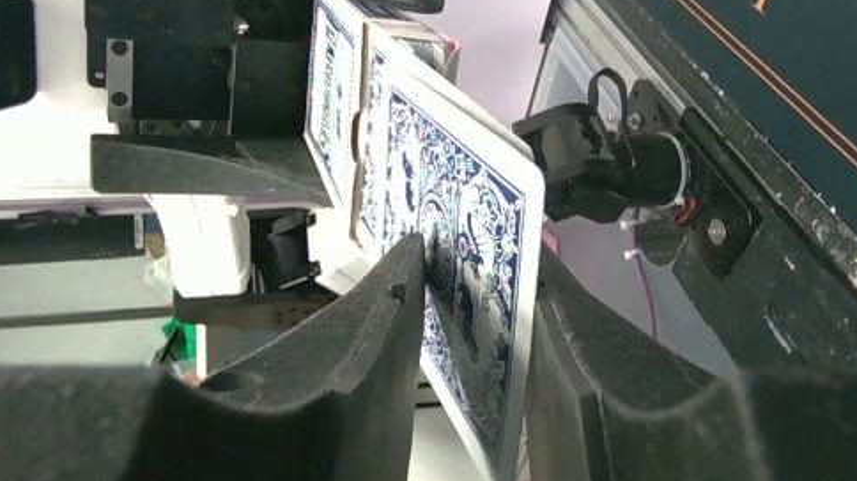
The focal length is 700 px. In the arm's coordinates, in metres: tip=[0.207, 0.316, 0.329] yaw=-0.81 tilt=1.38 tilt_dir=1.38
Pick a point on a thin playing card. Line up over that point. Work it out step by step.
Thin playing card: at (447, 179)
Going straight down, the gripper lands: right of the image
Gap right in the image ≈ 0.012 m (measured parallel to the ground, though from here the point appears left of the landing spot)
Gap up in the image ≈ 0.014 m
Image right, in the arm's axes = (cos(yaw), sin(yaw)) = (cos(-0.81), sin(-0.81)) = (0.689, -0.724)
Image up, in the arm's axes = (-sin(yaw), cos(yaw)) = (0.724, 0.689)
Move = gap right × image right + gap up × image up = 0.012 × (0.689, -0.724) + 0.014 × (0.724, 0.689) = (0.018, 0.001) m
Target = tip + move = (0.207, 0.316) + (0.018, 0.001) = (0.225, 0.317) m
Distance to move = √(0.018² + 0.001²) = 0.018 m
Already lined up (within 0.02 m)? 0.018 < 0.02, so yes
